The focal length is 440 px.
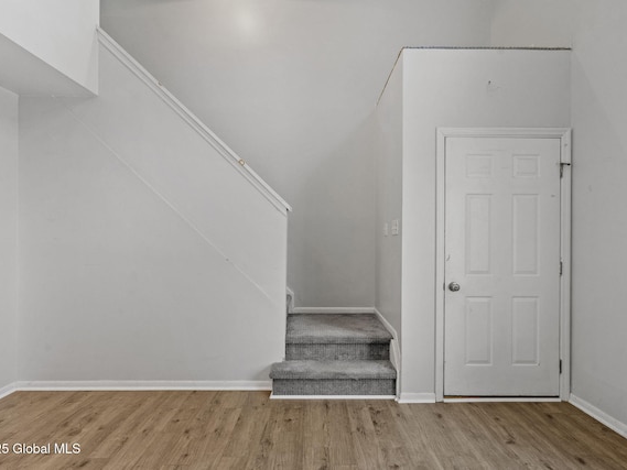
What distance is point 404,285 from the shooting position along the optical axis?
3.36 metres

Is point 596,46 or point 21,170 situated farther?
point 21,170

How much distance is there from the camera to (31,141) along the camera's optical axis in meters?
3.65

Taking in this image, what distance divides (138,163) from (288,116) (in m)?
1.88

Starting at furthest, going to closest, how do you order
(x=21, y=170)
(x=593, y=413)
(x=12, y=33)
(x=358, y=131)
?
(x=358, y=131) > (x=21, y=170) > (x=593, y=413) > (x=12, y=33)

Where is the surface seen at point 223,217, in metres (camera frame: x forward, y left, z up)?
(3.68, 0.75, 0.15)

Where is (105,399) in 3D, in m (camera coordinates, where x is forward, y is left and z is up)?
(3.44, 1.61, -1.27)

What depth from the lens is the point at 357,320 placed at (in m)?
4.45

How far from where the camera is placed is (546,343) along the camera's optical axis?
11.0ft

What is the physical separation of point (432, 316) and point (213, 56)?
3666 millimetres

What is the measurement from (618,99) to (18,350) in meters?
4.83

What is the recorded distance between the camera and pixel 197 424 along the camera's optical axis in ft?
9.74

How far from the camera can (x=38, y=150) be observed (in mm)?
3655

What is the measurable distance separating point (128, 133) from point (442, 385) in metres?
3.20

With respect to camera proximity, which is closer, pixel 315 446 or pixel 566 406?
pixel 315 446

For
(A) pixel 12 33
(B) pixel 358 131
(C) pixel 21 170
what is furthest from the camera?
(B) pixel 358 131

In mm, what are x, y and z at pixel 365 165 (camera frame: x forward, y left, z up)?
(4936, -580, 776)

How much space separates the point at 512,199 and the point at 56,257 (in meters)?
3.67

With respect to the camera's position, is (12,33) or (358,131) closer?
(12,33)

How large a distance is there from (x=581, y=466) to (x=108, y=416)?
2.97 metres

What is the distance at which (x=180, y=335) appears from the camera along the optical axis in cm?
368

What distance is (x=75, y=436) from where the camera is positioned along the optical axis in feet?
9.14

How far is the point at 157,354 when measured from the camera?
367cm
